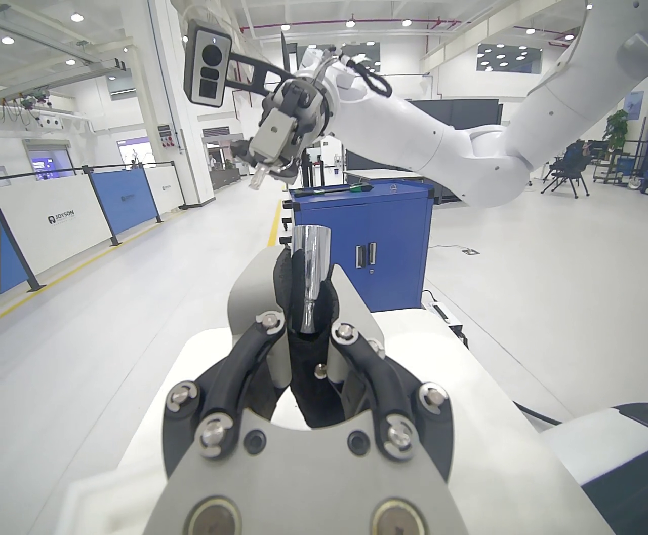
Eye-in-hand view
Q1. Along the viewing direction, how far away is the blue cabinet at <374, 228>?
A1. Its depth is about 1.086 m.

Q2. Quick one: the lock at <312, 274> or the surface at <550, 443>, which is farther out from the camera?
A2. I'd go with the surface at <550, 443>.

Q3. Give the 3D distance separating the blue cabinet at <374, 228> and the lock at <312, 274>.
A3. 1.038 m

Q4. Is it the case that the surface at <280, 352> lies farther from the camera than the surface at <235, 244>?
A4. No.

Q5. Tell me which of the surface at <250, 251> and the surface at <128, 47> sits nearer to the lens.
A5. the surface at <250, 251>

